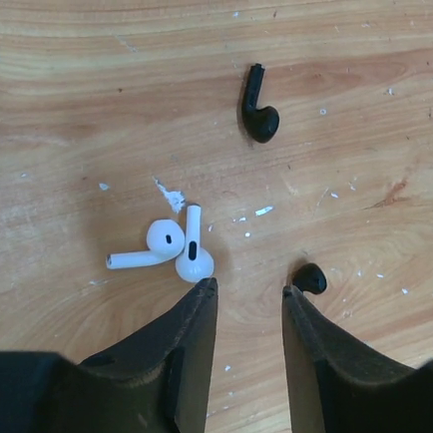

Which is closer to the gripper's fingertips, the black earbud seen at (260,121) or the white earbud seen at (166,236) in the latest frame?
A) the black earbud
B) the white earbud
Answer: B)
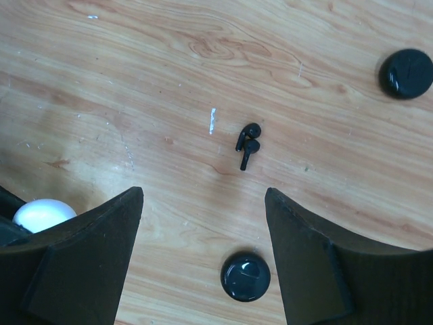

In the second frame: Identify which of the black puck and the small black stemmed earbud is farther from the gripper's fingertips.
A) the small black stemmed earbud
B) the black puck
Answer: B)
